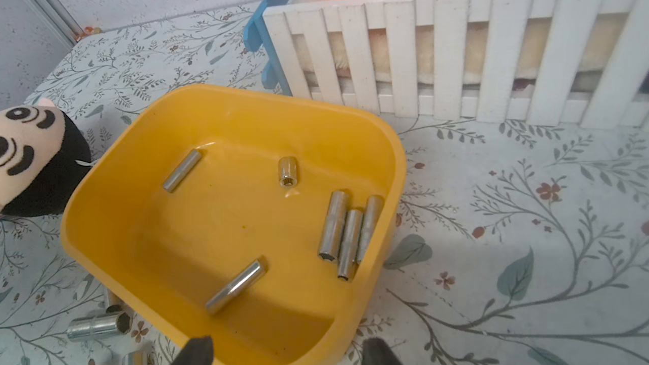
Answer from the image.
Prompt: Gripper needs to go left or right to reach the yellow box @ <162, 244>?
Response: left

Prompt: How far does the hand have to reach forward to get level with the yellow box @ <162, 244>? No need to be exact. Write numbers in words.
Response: one hundred seventy-seven millimetres

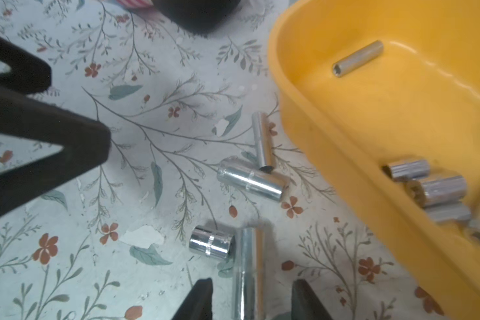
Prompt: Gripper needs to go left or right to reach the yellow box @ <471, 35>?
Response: right

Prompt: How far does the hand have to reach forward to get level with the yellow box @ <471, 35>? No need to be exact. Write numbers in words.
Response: one hundred twenty-five millimetres

